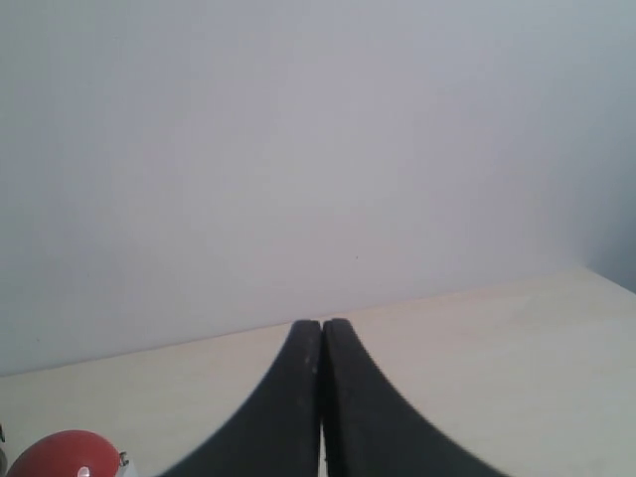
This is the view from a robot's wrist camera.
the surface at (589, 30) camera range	59.0 cm
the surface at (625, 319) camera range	56.6 cm
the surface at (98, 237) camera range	63.0 cm
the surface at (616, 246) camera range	69.6 cm
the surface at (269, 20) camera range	55.5 cm
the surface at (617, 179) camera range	66.1 cm
